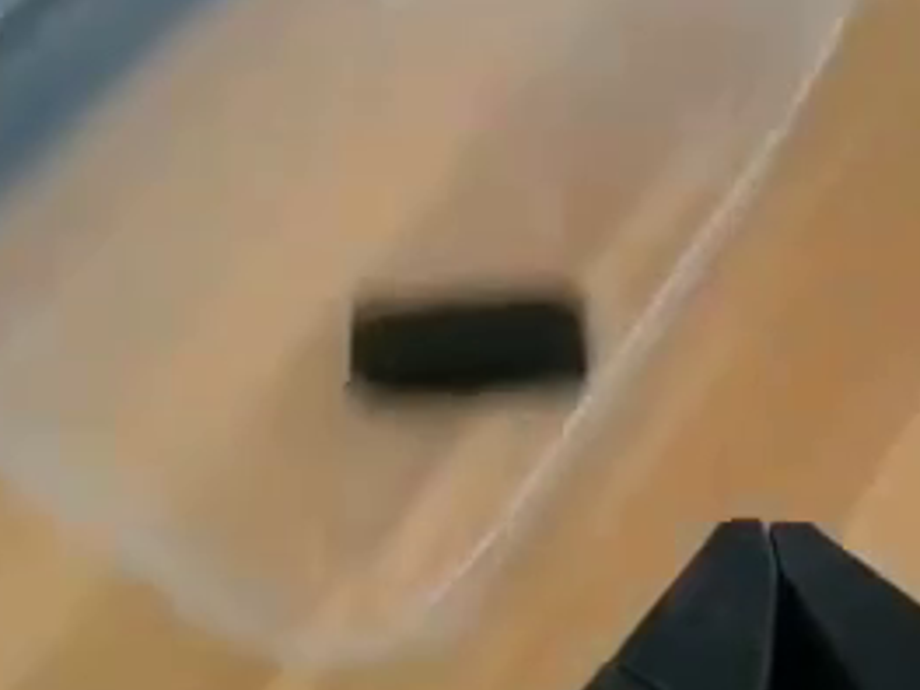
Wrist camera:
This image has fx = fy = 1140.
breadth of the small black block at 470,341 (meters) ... 0.027
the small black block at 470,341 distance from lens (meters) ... 0.281
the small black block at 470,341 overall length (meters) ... 0.060
